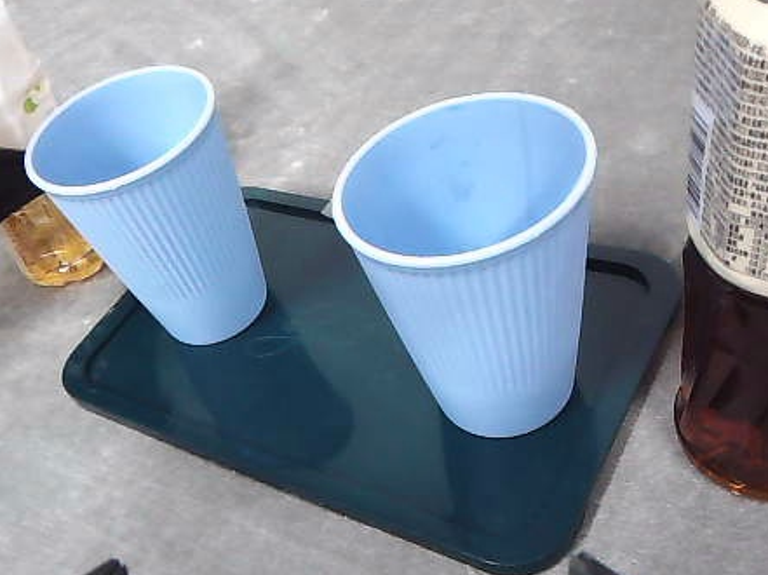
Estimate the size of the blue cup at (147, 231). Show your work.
True size ≈ 11.9 cm
Edges: (105, 80), (177, 338)
Apparent size = √((177 − 105)² + (338 − 80)²) = 268 px
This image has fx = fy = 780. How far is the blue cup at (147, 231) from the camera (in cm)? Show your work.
Distance = focal length × true size / apparent size = 780 × 11.9 / 268 = 34.6 cm
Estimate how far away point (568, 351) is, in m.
0.282
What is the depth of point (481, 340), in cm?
25.7
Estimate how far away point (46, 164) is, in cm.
32.9
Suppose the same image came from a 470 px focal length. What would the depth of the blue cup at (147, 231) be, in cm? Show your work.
Distance = focal length × true size / apparent size = 470 × 11.9 / 268 = 20.9 cm
